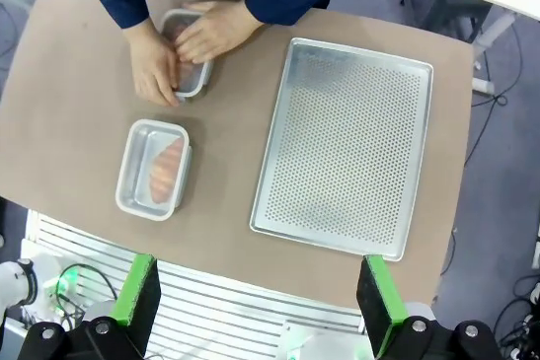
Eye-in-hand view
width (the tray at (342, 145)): 31 cm
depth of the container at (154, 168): 70 cm
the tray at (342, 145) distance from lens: 69 cm
